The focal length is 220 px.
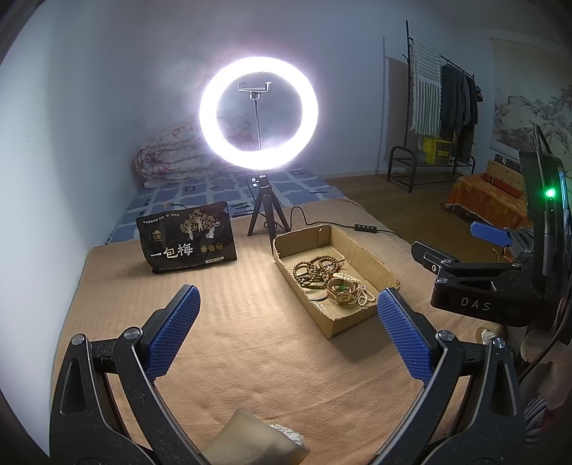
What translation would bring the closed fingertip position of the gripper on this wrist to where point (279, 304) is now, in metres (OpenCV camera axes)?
(-0.014, 0.120, 0.288)

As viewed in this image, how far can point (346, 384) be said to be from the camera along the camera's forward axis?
10.48 inches

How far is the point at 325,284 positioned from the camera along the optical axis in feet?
1.48

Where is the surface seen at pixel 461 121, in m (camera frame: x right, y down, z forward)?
(1.788, -1.067, 1.529)

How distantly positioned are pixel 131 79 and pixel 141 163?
0.58 meters

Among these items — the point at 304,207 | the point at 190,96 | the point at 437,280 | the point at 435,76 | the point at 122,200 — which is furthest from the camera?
the point at 435,76

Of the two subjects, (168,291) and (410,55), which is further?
(410,55)

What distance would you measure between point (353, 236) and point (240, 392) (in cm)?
50.0

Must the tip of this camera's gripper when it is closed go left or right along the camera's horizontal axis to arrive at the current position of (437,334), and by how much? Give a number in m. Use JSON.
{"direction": "right", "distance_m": 0.063}

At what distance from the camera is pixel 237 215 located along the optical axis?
0.78 m

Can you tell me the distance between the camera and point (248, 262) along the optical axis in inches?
21.06

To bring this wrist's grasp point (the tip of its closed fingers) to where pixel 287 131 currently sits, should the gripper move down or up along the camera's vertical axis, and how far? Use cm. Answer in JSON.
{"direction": "up", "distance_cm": 24.6}

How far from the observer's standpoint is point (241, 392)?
0.847 feet

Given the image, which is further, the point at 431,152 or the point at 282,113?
the point at 431,152

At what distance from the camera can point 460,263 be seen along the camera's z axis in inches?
4.74

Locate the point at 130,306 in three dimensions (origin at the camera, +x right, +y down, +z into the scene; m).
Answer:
(-0.354, 0.181, 0.383)

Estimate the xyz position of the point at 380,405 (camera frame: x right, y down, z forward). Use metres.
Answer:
(0.140, 0.268, 0.225)

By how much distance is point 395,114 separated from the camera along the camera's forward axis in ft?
6.44

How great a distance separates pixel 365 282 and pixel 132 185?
1.20 metres

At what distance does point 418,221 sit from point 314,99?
4.313 feet

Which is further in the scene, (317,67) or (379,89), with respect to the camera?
(379,89)

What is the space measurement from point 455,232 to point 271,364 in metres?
1.53

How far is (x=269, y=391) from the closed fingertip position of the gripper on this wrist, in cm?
25.3

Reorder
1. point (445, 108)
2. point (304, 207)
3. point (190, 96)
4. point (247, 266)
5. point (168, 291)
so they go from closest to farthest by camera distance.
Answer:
1. point (168, 291)
2. point (247, 266)
3. point (304, 207)
4. point (190, 96)
5. point (445, 108)

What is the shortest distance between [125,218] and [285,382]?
0.93 metres

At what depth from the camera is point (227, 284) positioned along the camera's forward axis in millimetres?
464

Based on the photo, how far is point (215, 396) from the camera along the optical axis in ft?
0.81
